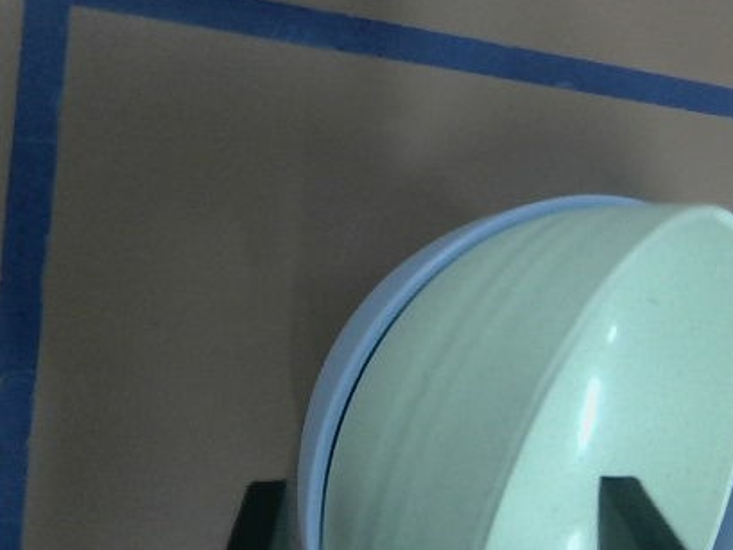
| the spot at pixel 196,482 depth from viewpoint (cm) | 22.0 |
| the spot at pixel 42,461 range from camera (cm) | 20.5 |
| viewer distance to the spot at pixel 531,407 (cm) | 14.9 |
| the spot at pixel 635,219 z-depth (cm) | 17.1 |
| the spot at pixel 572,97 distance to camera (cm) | 24.8 |
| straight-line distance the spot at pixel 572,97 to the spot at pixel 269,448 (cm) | 13.5 |
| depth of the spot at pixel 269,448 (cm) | 22.6 |
